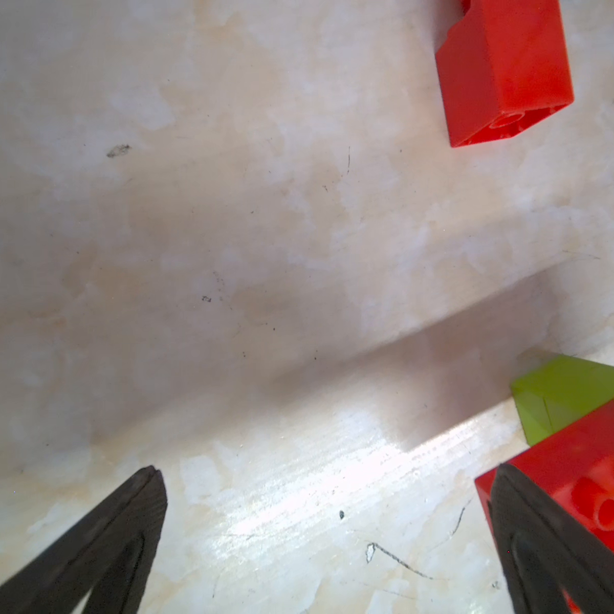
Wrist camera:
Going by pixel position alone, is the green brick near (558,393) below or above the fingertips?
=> above
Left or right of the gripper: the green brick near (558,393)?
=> right
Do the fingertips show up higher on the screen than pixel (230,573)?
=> yes
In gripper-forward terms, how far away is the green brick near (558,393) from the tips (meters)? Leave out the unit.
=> 0.046
